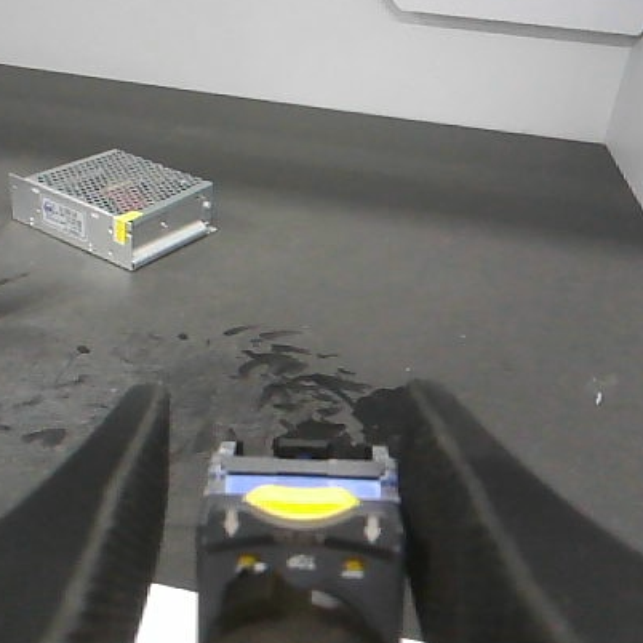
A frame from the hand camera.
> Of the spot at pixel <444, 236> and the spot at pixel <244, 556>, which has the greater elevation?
the spot at pixel <244, 556>
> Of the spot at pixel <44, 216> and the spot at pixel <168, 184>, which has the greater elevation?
the spot at pixel <168, 184>
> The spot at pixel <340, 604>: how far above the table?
19.5 cm
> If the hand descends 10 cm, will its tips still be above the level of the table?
yes
